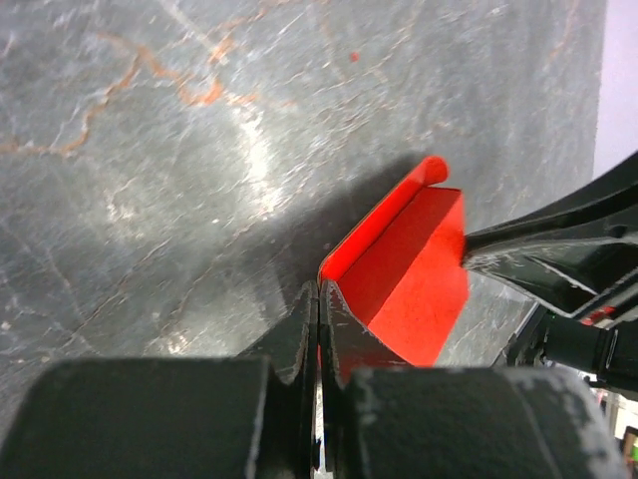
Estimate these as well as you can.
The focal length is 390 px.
(1) Which one's further back, the paper box at <409, 269> or the point at <237, 118>?
Solution: paper box at <409, 269>
(2) Which of the two, the point at <351, 72> or the point at <440, 34>, is further from the camera?
Solution: point at <440, 34>
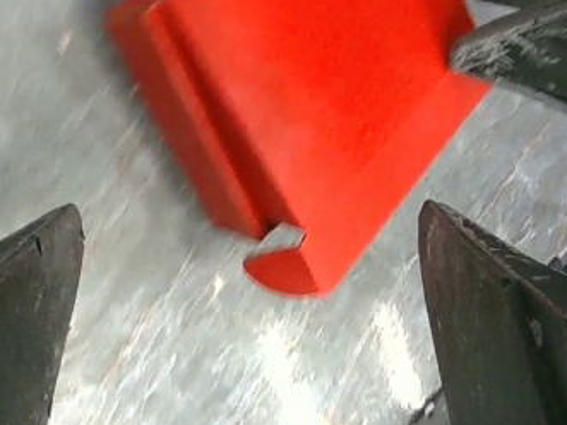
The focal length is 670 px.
(3) Which one's further back, the point at <197, 5> or the point at <475, 362>?
Solution: point at <197, 5>
(4) Which of the two, the box at <297, 83> or the point at <285, 316>, is further from the camera?
Solution: point at <285, 316>
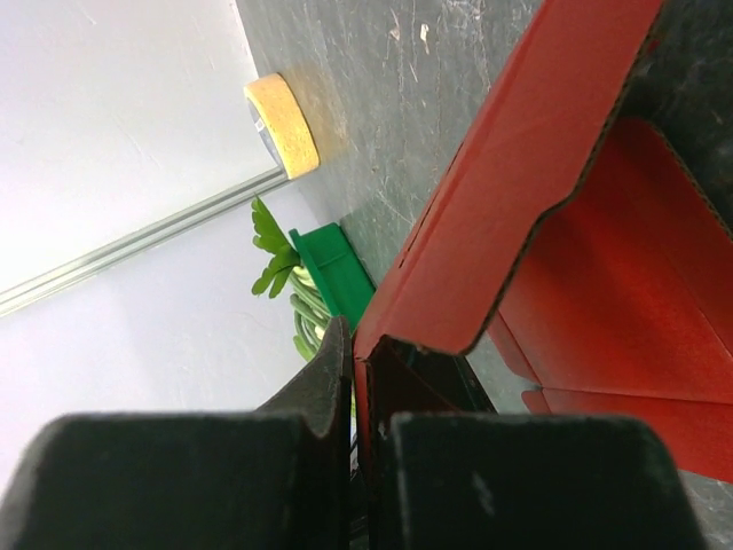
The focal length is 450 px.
(5) Which one's further back, the paper box at <520, 183> or the point at <110, 49>?
Solution: point at <110, 49>
(6) Which of the two, the point at <47, 386> or the point at <438, 279>, is further from the camera?
Solution: point at <47, 386>
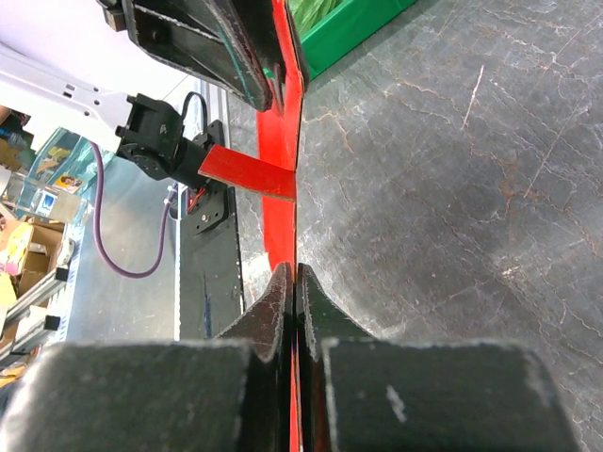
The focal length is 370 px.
(7) Which one's further back, the point at <181, 239> or the point at <386, 309>?
Solution: point at <181, 239>
(8) Which of the two, the point at <452, 100> or the point at <24, 286>, is further from the camera?
Solution: point at <24, 286>
